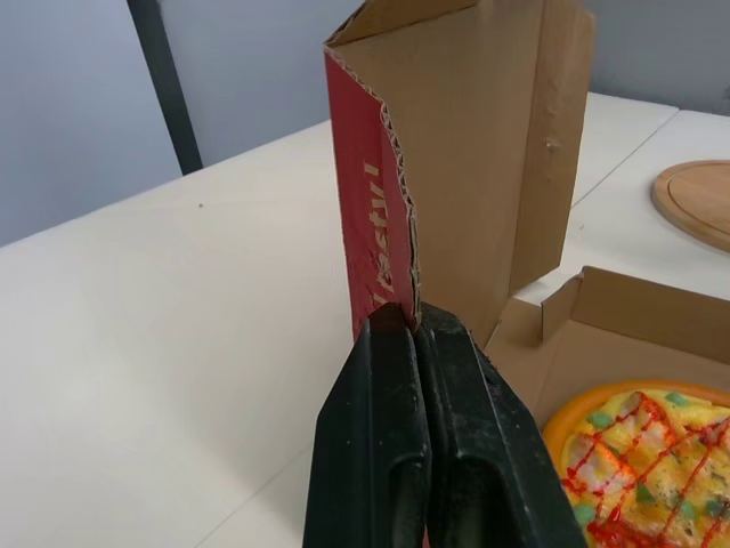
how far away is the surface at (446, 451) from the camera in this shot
5.8 cm
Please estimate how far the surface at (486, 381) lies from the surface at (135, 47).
80.9 cm
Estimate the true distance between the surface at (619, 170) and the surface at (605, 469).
40.5 cm
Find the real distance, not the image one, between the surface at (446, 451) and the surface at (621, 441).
21.9 cm
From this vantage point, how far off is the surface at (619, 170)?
51.4 cm
